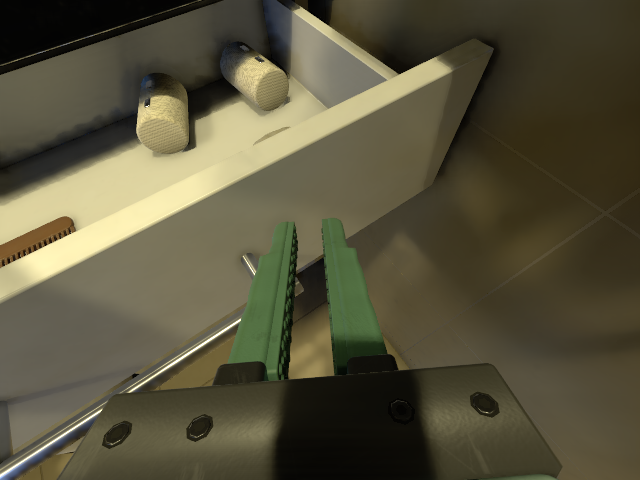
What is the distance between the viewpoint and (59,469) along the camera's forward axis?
708mm

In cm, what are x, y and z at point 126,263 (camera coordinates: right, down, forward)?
(-9.6, 1.2, 14.3)

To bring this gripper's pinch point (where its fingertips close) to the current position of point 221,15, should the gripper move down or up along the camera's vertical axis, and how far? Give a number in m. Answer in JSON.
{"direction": "up", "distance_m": 0.244}

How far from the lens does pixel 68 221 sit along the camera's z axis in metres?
0.264

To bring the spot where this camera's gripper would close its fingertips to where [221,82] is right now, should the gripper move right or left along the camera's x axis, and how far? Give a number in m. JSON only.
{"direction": "left", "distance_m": 0.118}

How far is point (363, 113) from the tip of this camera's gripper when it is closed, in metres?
0.076

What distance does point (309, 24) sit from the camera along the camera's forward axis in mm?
280

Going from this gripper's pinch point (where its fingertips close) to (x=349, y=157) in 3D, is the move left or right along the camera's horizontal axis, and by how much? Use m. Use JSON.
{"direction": "right", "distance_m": 0.025}

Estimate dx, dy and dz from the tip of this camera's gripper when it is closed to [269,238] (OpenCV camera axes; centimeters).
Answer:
(-2.9, 0.3, 3.5)

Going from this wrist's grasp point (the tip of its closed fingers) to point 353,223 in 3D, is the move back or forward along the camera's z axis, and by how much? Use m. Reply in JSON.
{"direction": "forward", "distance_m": 0.100}

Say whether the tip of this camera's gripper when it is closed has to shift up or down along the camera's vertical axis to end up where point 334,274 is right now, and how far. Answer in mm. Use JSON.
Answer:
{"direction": "down", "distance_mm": 17}

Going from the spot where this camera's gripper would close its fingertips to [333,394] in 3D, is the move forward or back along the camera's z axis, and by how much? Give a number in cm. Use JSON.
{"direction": "back", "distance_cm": 11.1}

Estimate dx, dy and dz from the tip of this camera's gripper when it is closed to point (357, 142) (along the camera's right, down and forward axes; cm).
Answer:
(3.0, -5.7, 1.3)

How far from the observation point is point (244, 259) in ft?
0.647

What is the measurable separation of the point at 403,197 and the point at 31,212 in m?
0.361

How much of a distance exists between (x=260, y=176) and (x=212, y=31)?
280 mm

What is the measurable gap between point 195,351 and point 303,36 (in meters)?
0.310

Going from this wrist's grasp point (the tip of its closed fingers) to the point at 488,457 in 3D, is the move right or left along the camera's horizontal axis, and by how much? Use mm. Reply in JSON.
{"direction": "right", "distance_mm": 32}

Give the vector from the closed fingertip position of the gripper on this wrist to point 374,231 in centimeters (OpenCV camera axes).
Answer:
(10.5, -1.1, 35.7)

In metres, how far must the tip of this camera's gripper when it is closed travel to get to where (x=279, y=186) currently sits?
0.032
